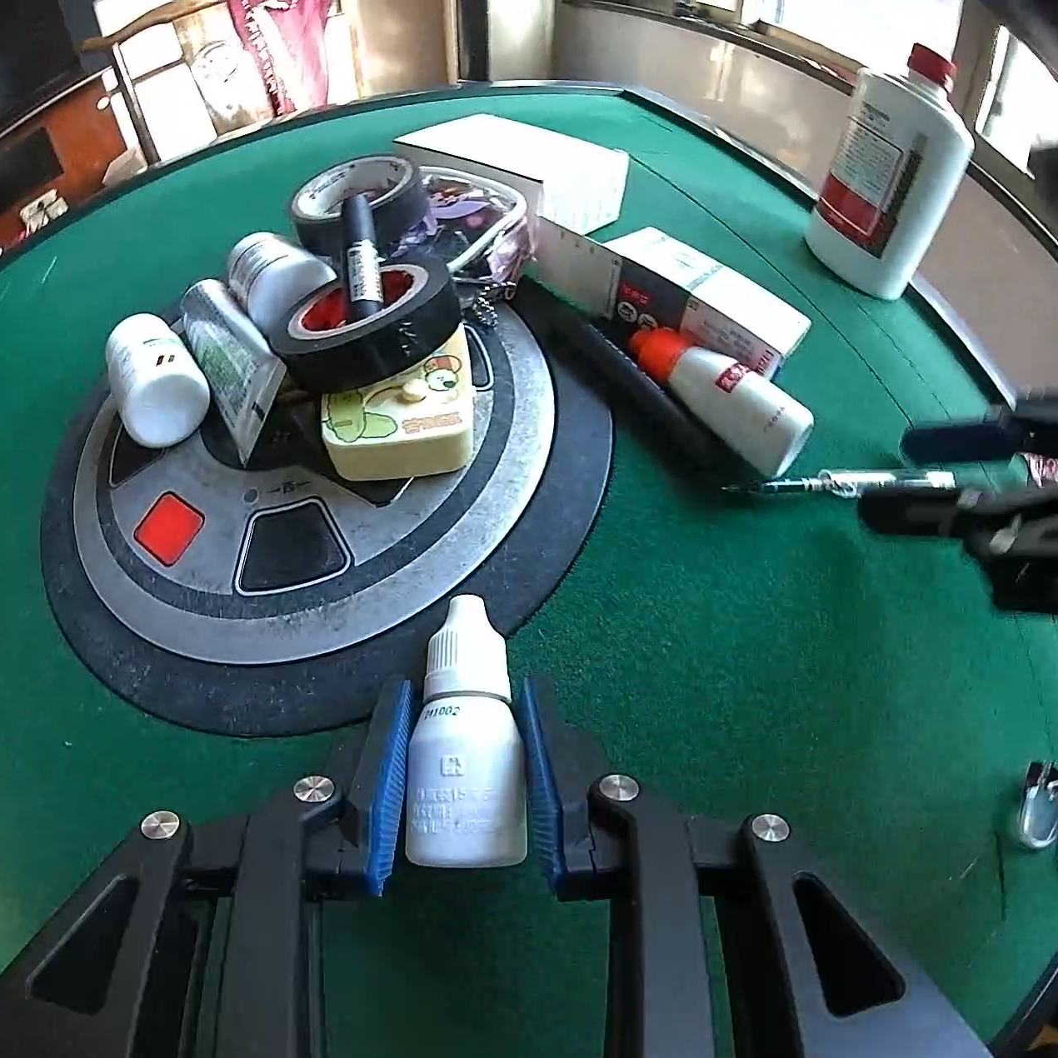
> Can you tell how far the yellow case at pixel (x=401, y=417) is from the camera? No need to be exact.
15 centimetres
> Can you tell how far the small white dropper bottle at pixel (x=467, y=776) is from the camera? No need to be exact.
10 centimetres
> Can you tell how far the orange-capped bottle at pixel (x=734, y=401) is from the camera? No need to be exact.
14 centimetres
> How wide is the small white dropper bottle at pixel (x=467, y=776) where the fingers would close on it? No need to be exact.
2 centimetres
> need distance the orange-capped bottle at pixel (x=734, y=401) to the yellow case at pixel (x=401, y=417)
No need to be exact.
10 centimetres
